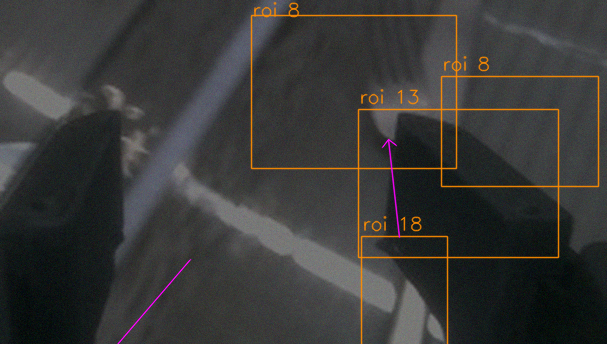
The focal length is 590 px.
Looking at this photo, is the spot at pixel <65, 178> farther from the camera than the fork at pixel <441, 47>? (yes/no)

no

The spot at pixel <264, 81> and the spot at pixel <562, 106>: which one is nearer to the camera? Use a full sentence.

Between the spot at pixel <562, 106> and the spot at pixel <264, 81>, the nearer to the camera turns out to be the spot at pixel <264, 81>.

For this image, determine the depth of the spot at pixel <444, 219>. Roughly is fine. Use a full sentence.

In camera coordinates, the spot at pixel <444, 219> has a depth of 0.09 meters.

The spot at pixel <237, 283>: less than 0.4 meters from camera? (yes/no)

yes

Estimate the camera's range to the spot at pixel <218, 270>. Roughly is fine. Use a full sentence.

Looking through the camera, the spot at pixel <218, 270> is about 0.23 meters away.

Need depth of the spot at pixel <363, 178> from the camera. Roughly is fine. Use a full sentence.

The camera depth at the spot at pixel <363, 178> is 0.24 meters.

